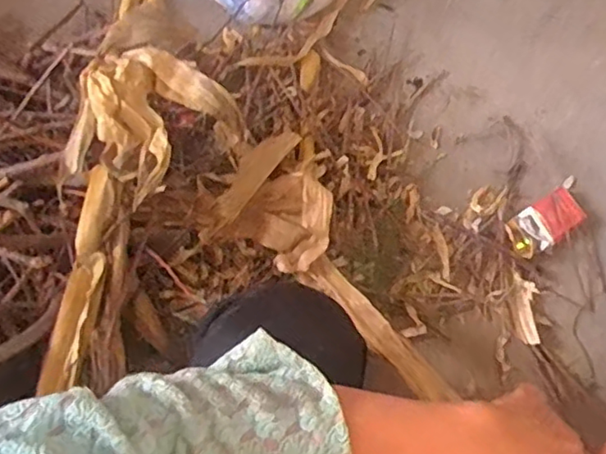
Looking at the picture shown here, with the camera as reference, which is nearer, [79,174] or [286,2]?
[79,174]

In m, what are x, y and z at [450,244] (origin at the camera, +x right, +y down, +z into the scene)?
(0.205, 0.024, 0.851)

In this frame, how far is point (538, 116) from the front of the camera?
0.91 metres

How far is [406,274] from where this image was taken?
0.85m

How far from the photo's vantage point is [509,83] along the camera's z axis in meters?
0.92

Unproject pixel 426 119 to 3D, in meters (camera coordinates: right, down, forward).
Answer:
(0.185, -0.162, 0.908)

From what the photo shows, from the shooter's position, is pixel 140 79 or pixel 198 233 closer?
pixel 140 79

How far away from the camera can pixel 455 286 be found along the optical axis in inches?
33.10

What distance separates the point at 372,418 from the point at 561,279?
0.59 metres

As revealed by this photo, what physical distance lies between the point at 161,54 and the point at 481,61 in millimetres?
499

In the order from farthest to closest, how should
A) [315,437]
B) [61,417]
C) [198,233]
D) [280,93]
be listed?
[280,93] → [198,233] → [315,437] → [61,417]

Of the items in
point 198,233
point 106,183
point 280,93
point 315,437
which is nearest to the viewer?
point 315,437

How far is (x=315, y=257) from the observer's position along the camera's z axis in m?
0.77

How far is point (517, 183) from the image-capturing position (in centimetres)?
88.4

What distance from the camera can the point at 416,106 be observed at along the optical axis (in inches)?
35.96

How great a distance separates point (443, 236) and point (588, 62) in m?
0.38

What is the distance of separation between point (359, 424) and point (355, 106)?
617 mm

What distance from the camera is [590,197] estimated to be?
0.88m

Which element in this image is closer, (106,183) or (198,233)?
(106,183)

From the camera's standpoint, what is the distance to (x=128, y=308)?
2.685 feet

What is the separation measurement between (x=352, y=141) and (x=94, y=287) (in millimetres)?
418

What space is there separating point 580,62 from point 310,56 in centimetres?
42.6

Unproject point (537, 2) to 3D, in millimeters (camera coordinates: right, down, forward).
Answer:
(382, -365, 964)
